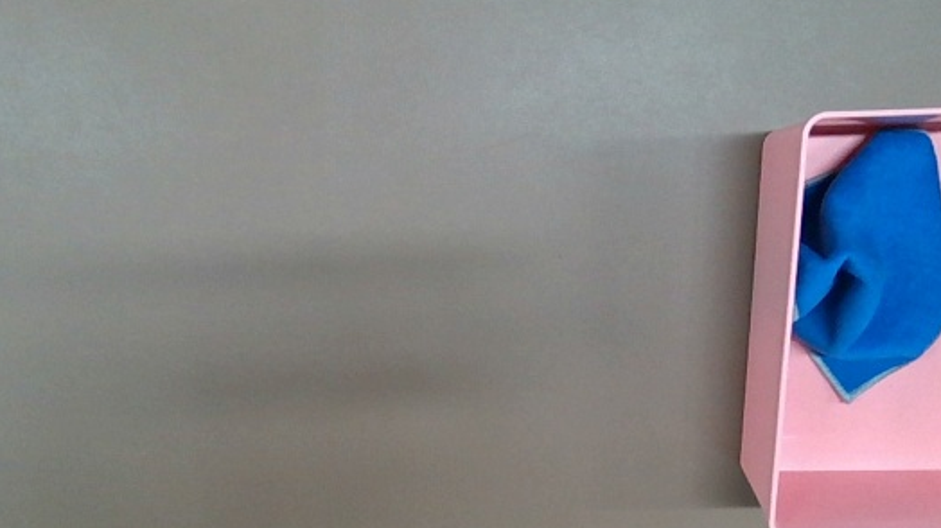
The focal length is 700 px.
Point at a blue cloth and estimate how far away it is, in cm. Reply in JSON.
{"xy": [873, 279], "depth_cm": 52.0}
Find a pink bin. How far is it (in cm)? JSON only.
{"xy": [925, 458], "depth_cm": 62.5}
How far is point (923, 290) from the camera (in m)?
0.56
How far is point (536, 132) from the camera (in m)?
0.57
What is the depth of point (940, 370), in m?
0.60
